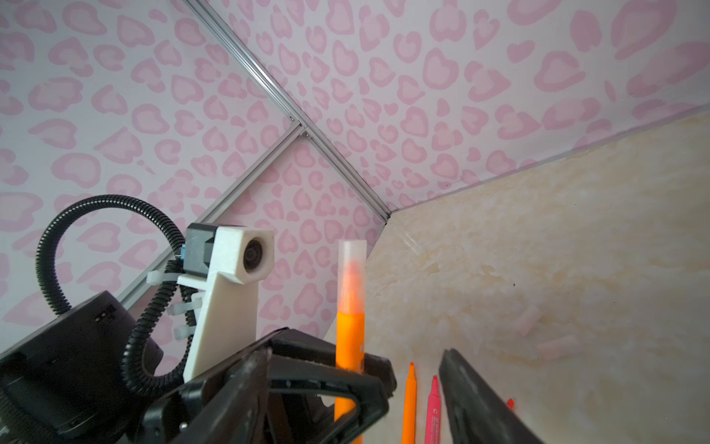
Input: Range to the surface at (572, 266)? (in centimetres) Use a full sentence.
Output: Along the camera's viewing axis, the surface at (572, 266) is 31.2 cm out.
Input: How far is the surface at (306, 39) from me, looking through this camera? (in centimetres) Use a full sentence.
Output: From where the picture was taken, the surface at (306, 39) is about 59.4 cm away.
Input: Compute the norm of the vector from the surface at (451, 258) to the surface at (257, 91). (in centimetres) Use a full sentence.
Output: A string stretched from the surface at (451, 258) to the surface at (257, 91) would measure 68.2 cm.
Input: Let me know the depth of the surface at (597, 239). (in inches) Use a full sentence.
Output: Measured from the camera, the surface at (597, 239) is 12.2 in away.
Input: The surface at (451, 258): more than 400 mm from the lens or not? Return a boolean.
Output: true
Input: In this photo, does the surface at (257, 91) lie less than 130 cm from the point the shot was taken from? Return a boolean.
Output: true
